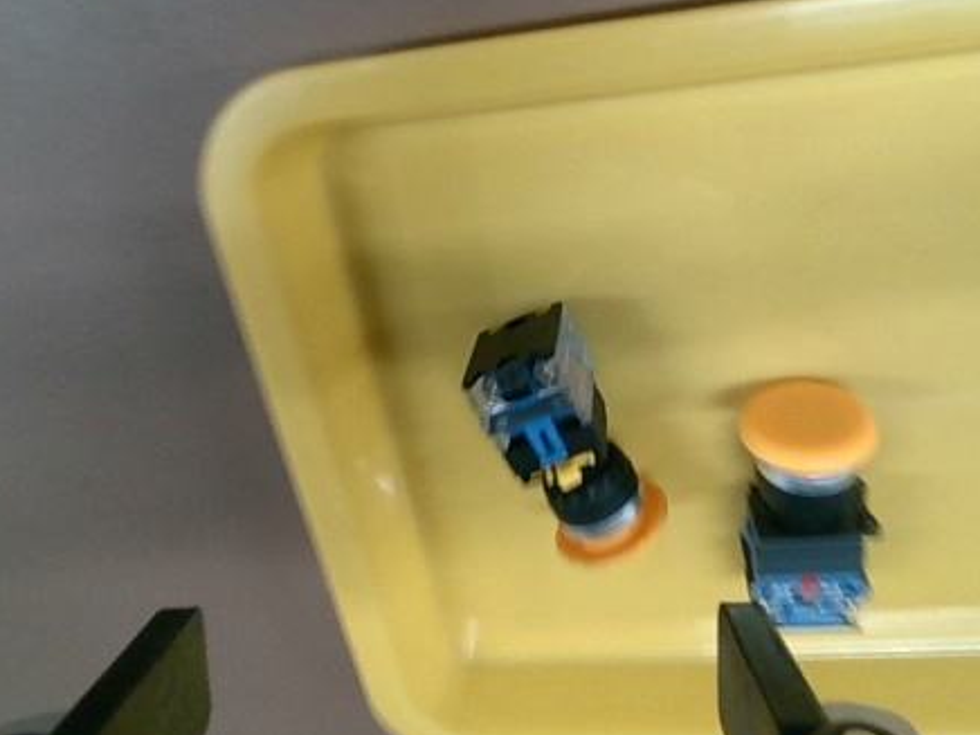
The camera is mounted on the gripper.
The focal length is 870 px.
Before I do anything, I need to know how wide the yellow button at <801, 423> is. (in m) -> 0.038 metres
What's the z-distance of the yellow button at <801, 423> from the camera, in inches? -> 10.1 inches
